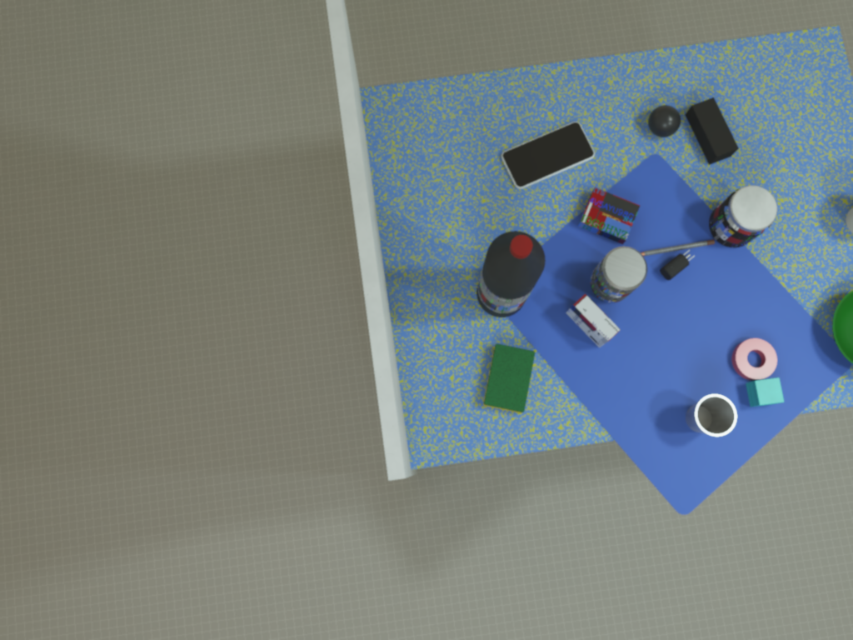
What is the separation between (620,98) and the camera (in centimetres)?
151.4

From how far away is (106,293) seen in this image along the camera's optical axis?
2377 millimetres

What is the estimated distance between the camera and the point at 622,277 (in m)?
1.339

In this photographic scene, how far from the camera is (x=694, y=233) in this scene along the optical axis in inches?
57.71

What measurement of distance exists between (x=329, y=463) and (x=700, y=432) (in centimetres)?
120.1

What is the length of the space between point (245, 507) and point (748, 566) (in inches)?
54.51

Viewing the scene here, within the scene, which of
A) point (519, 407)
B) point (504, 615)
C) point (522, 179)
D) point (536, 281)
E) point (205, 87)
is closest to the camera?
point (536, 281)

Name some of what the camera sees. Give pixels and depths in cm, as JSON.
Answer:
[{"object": "box", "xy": [711, 131], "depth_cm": 146.0}, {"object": "phone", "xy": [547, 155], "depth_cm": 148.6}]

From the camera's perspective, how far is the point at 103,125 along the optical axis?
246.9 cm

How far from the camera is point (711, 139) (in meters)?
1.457

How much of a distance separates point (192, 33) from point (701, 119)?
1.687 m

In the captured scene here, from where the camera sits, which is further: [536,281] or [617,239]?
[617,239]

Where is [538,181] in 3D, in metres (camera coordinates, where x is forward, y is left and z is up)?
(1.479, -0.201, 0.249)

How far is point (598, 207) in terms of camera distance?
56.92 inches

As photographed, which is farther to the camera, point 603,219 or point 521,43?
point 521,43

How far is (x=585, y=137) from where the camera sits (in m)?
1.492

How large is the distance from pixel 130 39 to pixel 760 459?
7.318 ft

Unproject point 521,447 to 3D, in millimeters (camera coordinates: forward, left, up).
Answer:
(1400, -162, -216)
